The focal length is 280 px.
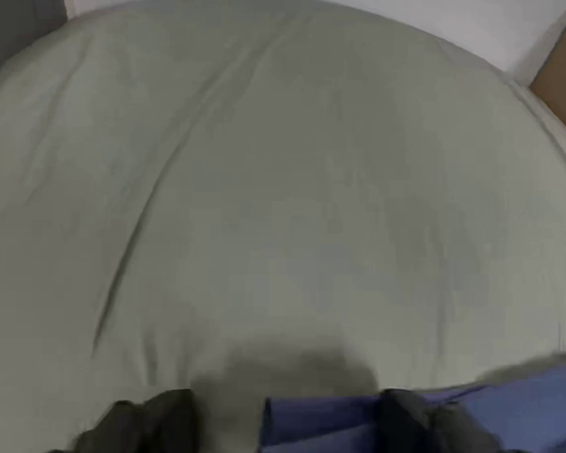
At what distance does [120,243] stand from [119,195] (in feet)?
0.10

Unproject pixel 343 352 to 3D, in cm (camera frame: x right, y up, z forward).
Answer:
(2.2, -4.6, 9.4)

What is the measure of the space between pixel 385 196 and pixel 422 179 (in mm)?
38

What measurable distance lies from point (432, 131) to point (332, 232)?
0.15m

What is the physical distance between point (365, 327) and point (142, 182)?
123 millimetres

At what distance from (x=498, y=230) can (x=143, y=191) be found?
207mm

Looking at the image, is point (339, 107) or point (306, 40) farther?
point (306, 40)

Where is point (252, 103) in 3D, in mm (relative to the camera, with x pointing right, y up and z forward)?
(-20, 85, 183)

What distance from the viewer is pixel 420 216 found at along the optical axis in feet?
0.46

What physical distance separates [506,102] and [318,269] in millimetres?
514

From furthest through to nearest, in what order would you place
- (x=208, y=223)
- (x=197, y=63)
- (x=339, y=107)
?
1. (x=197, y=63)
2. (x=339, y=107)
3. (x=208, y=223)

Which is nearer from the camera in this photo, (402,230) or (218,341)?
(218,341)

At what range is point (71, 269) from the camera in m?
0.10

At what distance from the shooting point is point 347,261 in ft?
0.38

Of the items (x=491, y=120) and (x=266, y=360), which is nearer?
(x=266, y=360)

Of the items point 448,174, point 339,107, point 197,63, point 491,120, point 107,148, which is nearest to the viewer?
point 107,148

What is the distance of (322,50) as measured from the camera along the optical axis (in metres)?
0.28

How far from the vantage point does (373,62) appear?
0.28m

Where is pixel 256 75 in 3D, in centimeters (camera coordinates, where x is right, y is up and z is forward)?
(-2.2, 12.6, 21.4)

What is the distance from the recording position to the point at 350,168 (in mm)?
154

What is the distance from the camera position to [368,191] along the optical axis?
5.71 inches

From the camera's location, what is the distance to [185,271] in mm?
105

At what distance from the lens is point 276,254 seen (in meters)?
0.11
